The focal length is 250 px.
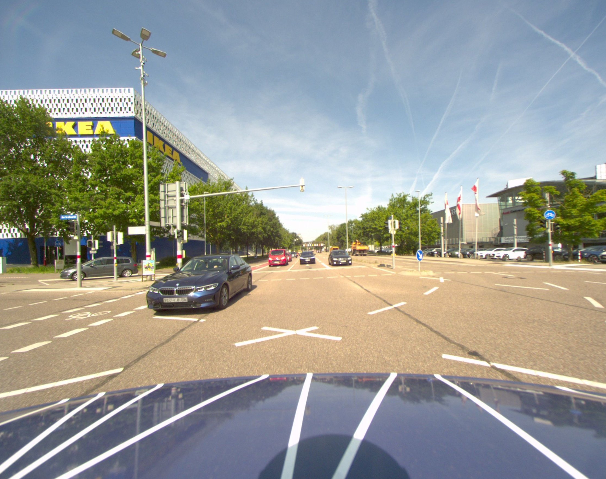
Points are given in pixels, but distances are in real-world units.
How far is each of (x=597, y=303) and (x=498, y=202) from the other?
65424mm

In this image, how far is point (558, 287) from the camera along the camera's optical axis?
8612 millimetres

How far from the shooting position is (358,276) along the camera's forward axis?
45.2 ft

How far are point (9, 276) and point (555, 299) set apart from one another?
34562 mm

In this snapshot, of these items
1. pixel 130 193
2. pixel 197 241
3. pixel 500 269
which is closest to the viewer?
pixel 500 269

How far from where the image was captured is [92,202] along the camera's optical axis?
25238 millimetres

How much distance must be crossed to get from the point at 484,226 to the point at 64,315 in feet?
234

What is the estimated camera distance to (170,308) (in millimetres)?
5796

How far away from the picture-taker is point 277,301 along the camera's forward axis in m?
7.97

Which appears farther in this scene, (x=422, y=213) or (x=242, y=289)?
(x=422, y=213)

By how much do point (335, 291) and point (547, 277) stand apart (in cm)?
1051

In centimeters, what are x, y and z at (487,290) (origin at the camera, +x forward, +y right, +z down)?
(830, 635, 176)

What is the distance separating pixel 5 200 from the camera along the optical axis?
2582 centimetres

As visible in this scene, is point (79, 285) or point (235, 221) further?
point (235, 221)

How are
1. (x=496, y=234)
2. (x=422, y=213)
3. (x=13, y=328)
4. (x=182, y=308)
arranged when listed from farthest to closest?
1. (x=496, y=234)
2. (x=422, y=213)
3. (x=13, y=328)
4. (x=182, y=308)

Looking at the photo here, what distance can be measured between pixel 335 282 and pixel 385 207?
41.9 meters

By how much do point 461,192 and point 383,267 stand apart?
19011mm

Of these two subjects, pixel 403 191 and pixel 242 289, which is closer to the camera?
pixel 242 289

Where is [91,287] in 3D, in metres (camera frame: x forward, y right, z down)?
(13.65, -11.33, 2.59)

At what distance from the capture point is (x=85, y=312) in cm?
762

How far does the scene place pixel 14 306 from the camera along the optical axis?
876cm

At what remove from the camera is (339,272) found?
1648 centimetres

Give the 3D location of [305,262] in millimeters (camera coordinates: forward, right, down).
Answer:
(28906, 299, 2722)
